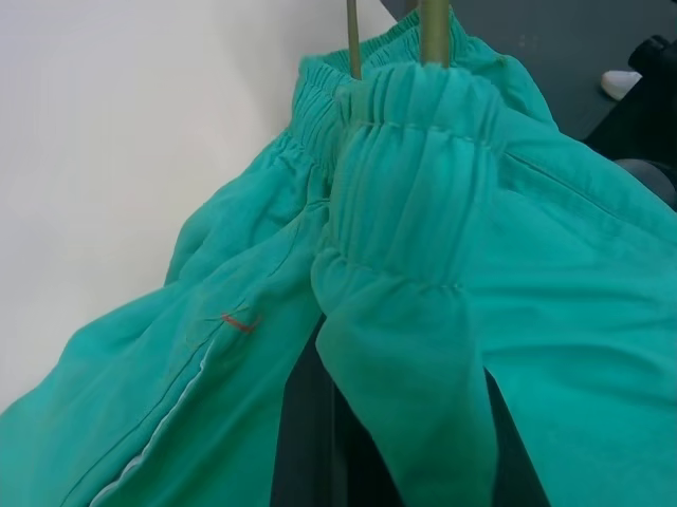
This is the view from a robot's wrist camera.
Camera distance of the waistband @ (422, 157), in millimeters? A rough figure will do. Format: JSON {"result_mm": 57}
Checking: how far is the spot at pixel (1, 378) from my camera right now, in millimeters? A rough figure will do. Format: JSON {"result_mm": 161}
how far is it the spot at pixel (238, 67) to the waistband @ (422, 157)
(Unit: millimeters) A rough figure will do. Format: JSON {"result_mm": 250}
distance the spot at pixel (1, 378) and the spot at pixel (360, 162)
(Unit: millimeters) A rough figure will do. Format: JSON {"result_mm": 179}
Of the spot at pixel (572, 249) and the spot at pixel (182, 70), which lies nearer to the camera? Format: JSON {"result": "spot at pixel (572, 249)"}
